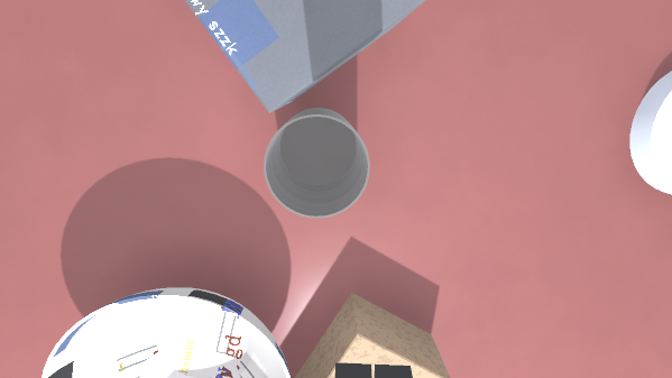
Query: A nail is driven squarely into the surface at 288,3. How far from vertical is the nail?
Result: 0 deg
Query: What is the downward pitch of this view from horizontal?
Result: 75 deg
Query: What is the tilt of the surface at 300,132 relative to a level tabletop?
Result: 0 deg
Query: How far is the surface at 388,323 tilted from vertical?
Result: 0 deg
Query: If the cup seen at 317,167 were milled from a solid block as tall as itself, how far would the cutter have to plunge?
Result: 60mm
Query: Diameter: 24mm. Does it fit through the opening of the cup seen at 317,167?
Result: yes
